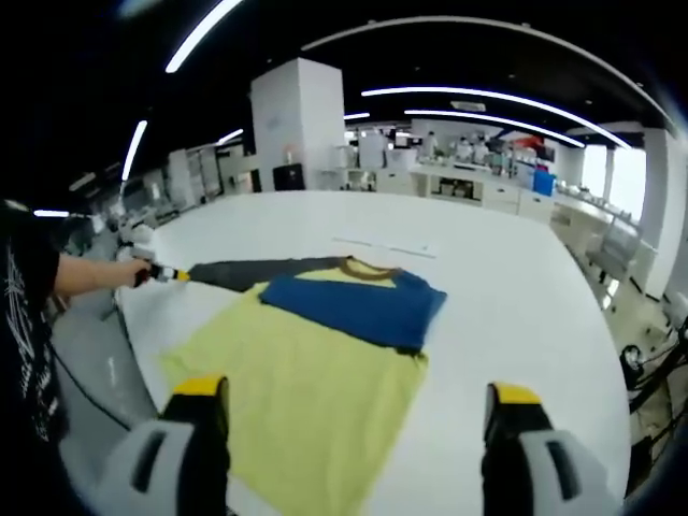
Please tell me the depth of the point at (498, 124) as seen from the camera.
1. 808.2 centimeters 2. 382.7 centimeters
2. 382.7 centimeters
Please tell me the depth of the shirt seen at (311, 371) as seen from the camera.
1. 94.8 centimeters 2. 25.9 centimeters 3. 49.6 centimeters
2. 25.9 centimeters
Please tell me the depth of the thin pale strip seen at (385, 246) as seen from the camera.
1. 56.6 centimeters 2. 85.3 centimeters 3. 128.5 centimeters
1. 56.6 centimeters
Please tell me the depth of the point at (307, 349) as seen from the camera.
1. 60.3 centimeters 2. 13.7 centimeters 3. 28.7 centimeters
3. 28.7 centimeters
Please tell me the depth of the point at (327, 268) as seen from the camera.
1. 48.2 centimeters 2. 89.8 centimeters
1. 48.2 centimeters
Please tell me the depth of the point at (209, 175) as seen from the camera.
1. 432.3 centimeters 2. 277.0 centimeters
1. 432.3 centimeters
